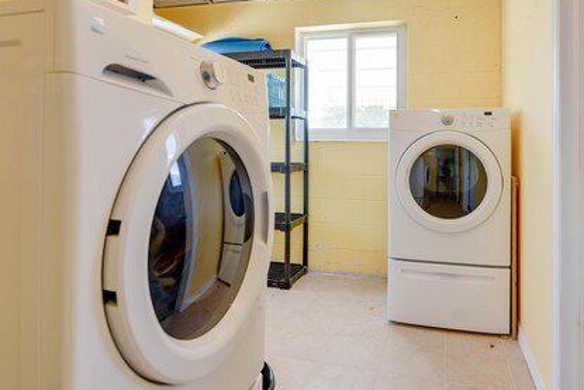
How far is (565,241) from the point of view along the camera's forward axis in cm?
140

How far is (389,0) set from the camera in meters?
2.96

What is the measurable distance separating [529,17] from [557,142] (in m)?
0.83

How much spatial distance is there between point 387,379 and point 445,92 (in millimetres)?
2015

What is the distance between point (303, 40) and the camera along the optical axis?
10.8 ft

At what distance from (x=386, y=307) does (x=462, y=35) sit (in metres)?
1.99

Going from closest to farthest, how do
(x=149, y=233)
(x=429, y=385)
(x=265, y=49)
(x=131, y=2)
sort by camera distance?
(x=149, y=233), (x=131, y=2), (x=429, y=385), (x=265, y=49)

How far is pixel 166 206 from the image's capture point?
82cm

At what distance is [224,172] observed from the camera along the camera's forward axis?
39.8 inches

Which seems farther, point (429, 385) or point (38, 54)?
point (429, 385)

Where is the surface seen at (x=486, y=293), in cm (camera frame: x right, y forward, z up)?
(106, 221, -53)

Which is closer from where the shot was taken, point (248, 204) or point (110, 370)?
point (110, 370)

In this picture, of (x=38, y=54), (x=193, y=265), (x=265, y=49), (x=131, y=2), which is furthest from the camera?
(x=265, y=49)

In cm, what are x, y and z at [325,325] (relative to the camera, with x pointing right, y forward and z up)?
(20, 241, -74)

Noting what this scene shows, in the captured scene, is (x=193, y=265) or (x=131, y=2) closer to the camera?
(x=193, y=265)

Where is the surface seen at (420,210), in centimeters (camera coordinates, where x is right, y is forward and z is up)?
(73, 229, -8)

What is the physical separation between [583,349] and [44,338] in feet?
5.27

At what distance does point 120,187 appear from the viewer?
2.16 ft

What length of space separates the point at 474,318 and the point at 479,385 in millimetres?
504

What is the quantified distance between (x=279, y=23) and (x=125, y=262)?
302 cm

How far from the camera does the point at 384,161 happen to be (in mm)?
3113

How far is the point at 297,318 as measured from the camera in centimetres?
251

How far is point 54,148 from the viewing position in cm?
59
